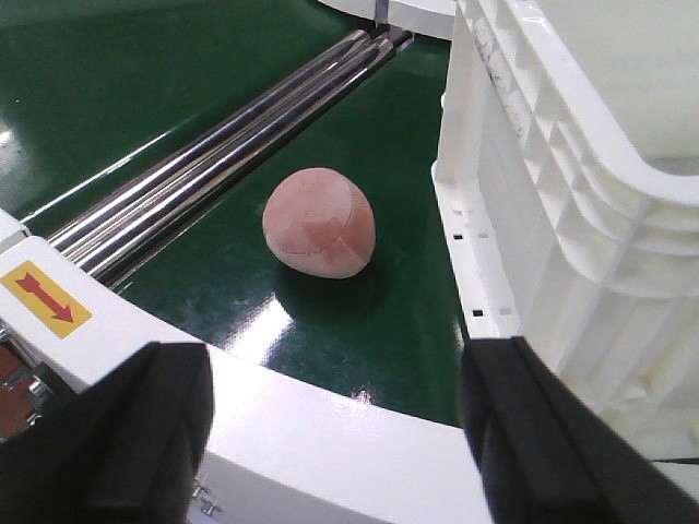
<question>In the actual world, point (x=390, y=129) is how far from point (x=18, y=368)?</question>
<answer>393 millimetres</answer>
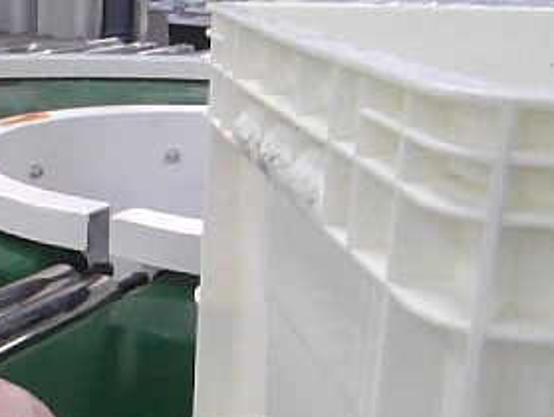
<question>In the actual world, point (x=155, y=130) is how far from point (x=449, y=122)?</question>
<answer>979 millimetres</answer>
